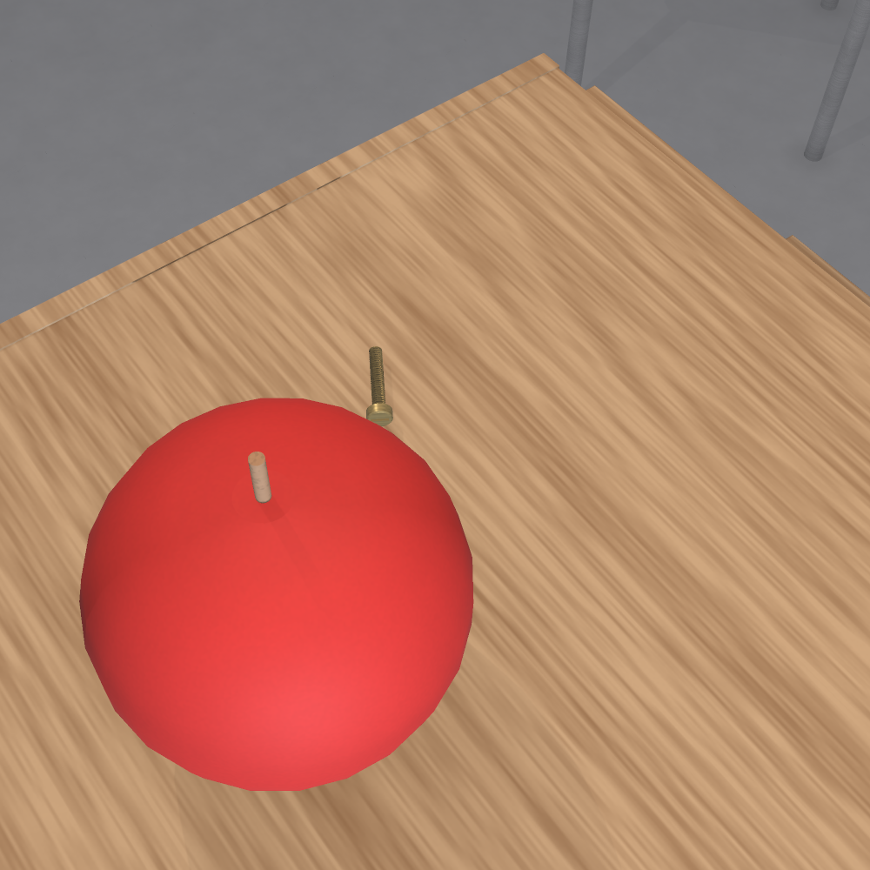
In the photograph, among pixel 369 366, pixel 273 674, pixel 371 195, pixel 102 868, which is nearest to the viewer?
pixel 273 674

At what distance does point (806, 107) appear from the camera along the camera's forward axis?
1.97 meters

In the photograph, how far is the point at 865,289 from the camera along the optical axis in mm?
1748

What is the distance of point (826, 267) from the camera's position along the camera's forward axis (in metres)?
0.50

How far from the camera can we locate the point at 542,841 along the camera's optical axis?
0.22m

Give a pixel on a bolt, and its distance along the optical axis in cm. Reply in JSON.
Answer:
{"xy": [378, 391], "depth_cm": 26.9}

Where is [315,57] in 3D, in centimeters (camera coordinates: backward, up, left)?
(-201.4, 61.1, 19.4)

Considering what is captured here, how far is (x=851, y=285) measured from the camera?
493 mm

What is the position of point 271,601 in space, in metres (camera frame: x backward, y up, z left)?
(-0.180, -0.024, 0.024)

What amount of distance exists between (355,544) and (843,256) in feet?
5.67

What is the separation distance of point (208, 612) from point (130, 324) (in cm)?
12.1

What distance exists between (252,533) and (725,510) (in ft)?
0.38

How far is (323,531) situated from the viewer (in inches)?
7.29

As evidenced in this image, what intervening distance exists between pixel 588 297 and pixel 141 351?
0.10 metres

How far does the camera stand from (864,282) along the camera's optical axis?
175.6 cm

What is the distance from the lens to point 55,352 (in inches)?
10.98

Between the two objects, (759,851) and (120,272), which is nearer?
(759,851)

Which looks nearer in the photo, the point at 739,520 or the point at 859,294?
the point at 739,520
